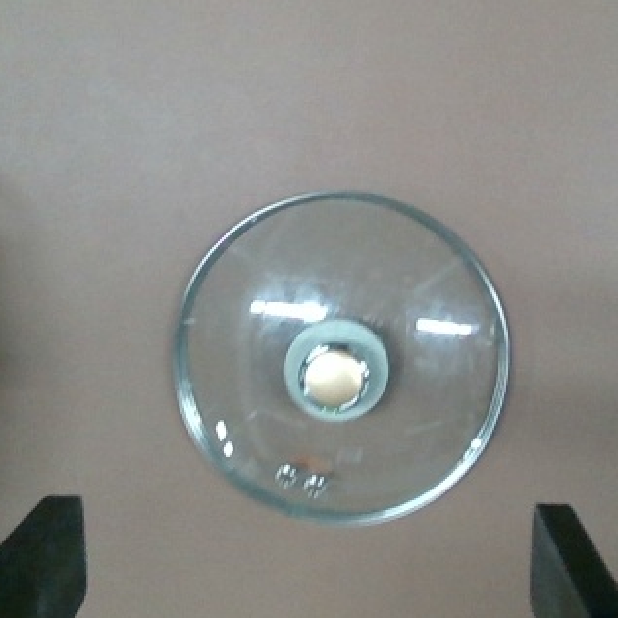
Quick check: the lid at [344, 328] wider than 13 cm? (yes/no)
Yes.
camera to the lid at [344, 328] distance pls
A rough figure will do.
About 51 cm.
